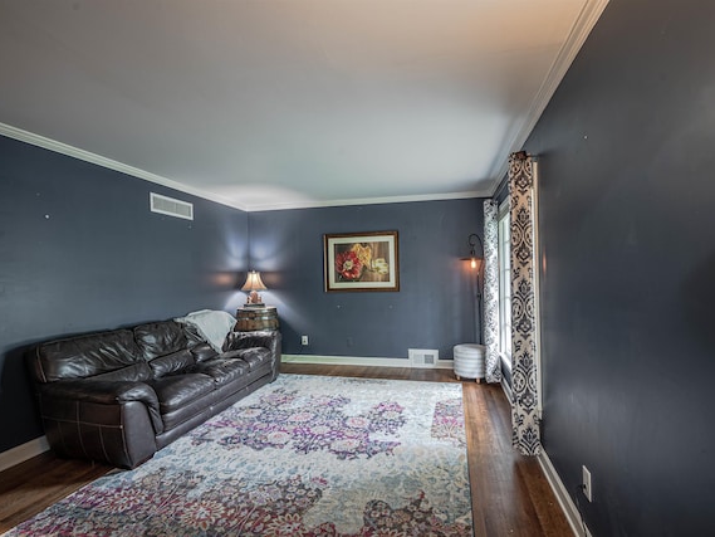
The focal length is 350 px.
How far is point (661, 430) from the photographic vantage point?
41.9 inches

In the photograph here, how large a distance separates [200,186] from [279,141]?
2.02 metres

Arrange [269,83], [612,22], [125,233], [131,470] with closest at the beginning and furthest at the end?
[612,22] < [269,83] < [131,470] < [125,233]

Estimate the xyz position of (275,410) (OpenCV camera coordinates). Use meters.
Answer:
(-0.80, 1.41, 3.51)

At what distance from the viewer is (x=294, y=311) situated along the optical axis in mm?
5487

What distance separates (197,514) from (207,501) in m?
0.12

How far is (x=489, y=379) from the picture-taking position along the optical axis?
13.6ft

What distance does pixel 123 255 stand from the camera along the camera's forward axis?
3.63 metres

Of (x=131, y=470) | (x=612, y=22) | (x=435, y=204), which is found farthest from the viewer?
(x=435, y=204)

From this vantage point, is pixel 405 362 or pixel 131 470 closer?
pixel 131 470

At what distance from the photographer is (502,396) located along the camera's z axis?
3.73 meters

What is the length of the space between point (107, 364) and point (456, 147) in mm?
3607

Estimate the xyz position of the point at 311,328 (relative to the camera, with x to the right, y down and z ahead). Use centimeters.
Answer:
(-70, 93, 541)

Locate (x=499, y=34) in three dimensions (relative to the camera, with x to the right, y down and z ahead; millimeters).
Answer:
(689, -1128, 1672)

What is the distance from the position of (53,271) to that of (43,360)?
76 centimetres

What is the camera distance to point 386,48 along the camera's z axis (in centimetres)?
176

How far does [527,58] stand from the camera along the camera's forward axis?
187 centimetres

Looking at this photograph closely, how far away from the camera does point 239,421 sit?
3.26 metres

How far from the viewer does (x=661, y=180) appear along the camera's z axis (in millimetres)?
1048

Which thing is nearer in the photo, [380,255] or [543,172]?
[543,172]

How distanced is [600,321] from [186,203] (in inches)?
177

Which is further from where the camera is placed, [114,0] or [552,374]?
[552,374]

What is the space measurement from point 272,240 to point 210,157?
2307mm
